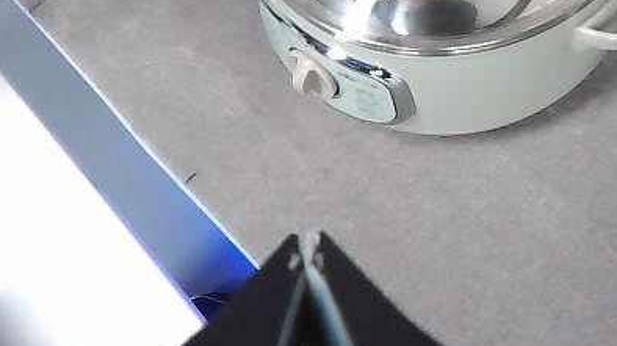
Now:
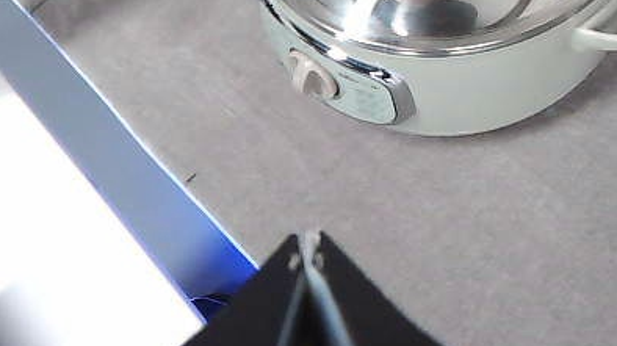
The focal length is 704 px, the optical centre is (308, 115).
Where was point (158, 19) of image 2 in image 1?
[158, 18]
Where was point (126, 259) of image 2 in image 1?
[125, 258]
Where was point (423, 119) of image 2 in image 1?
[423, 119]
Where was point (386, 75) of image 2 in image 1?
[385, 75]
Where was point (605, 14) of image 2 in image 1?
[605, 14]
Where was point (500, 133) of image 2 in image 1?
[500, 133]
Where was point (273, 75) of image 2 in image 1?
[272, 74]
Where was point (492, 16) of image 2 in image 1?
[492, 15]
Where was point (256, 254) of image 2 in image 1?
[256, 253]
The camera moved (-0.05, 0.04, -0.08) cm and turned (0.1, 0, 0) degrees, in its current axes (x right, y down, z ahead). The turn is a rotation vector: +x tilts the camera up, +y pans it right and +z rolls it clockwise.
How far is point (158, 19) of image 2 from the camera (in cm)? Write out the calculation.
Match in image 1: (158, 18)
Lens distortion: small
Without the rotation = (158, 18) rotated by (-0.1, 0, 0) degrees = (158, 19)
Shift in x = 158 - 158 = 0 px, too small to triangulate
Depth ≈ 58.3 cm
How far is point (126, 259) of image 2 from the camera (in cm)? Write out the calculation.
Match in image 1: (125, 258)
Lens distortion: small
Without the rotation = (125, 258) rotated by (-0.1, 0, 0) degrees = (125, 259)
Shift in x = 125 - 126 = -1 px, too small to triangulate
Depth ≈ 50.4 cm
